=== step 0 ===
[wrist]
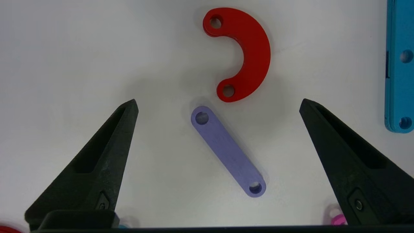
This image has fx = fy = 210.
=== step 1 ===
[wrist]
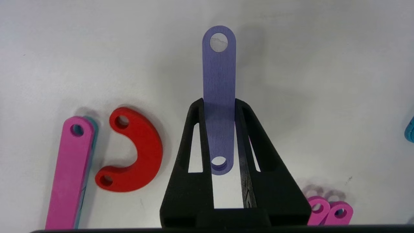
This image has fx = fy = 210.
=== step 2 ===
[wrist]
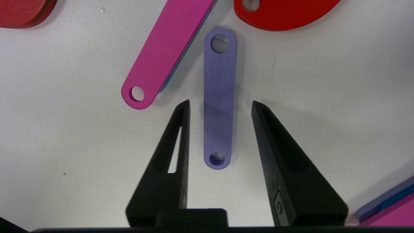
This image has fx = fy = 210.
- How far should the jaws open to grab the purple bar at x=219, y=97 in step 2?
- 1.9cm
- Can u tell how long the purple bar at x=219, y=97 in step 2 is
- 8.9cm
